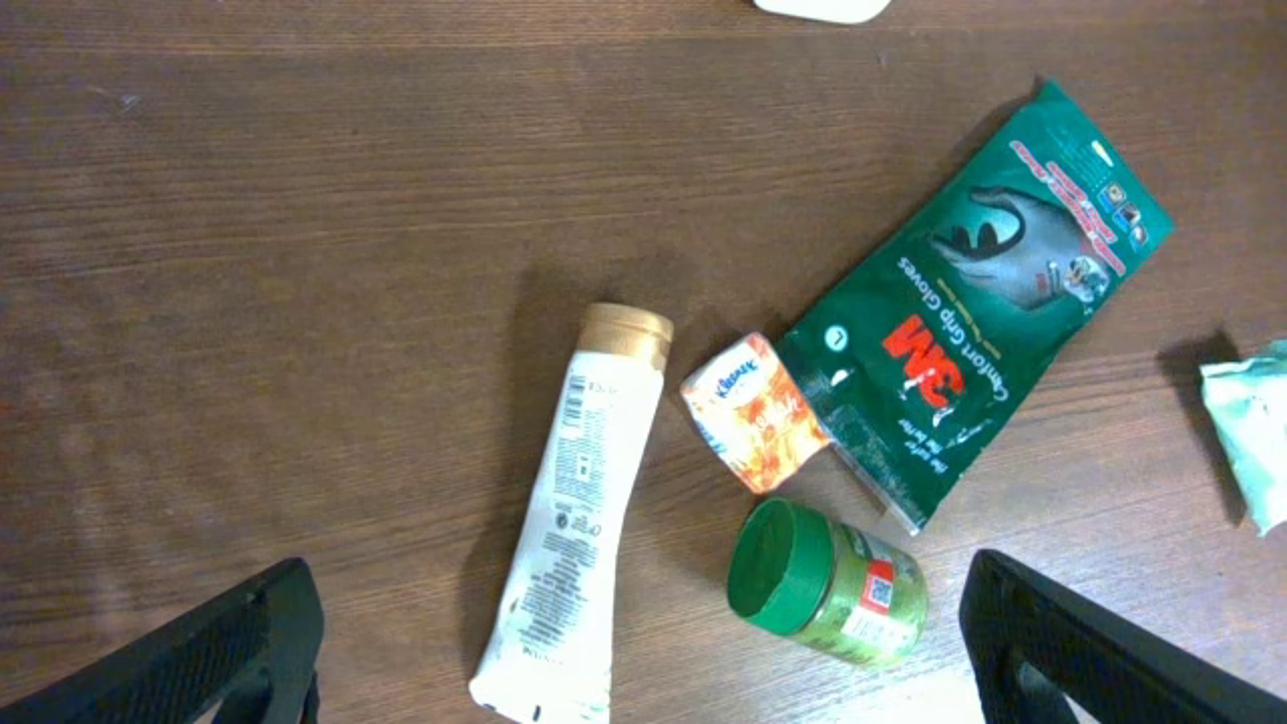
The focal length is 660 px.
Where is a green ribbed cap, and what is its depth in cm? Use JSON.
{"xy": [779, 572], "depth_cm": 31.6}
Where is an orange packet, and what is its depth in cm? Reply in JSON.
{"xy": [753, 413], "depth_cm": 35.2}
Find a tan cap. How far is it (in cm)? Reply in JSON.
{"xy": [624, 330], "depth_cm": 32.2}
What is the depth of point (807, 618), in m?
0.31
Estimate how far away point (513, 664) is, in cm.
31.2
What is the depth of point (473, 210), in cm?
35.4
